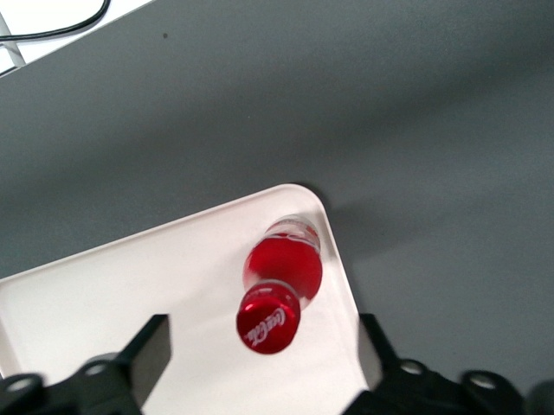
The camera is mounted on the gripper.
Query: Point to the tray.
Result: (130, 284)
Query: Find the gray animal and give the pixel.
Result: I don't see any gray animal in this image.
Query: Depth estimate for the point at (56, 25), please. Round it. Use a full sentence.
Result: The estimated depth of the point at (56, 25) from the camera is 13in.
